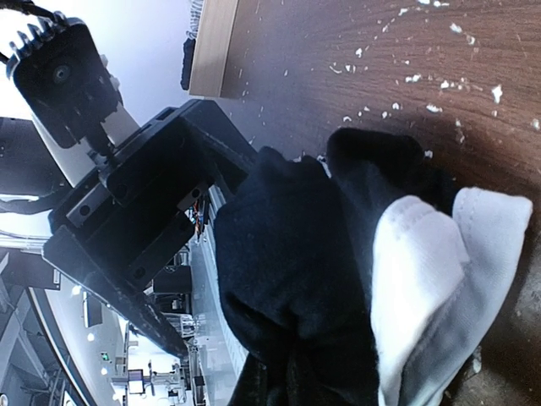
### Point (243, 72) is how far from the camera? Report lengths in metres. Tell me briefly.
I'd say 0.291 meters.

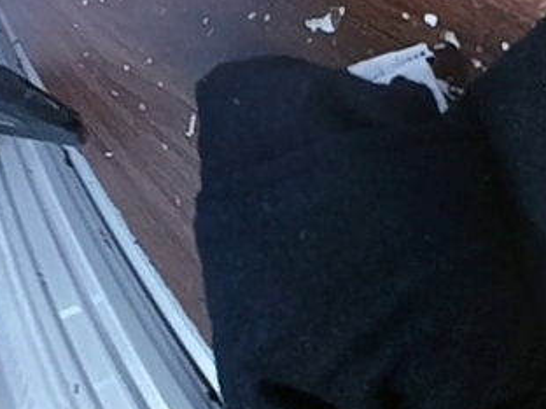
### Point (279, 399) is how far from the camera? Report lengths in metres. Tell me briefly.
I'd say 0.082 meters.

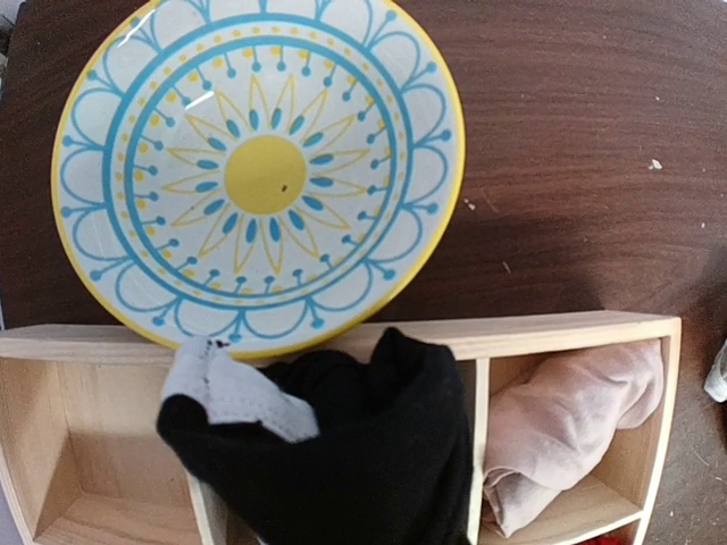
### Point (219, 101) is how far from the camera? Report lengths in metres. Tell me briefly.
I'd say 0.127 meters.

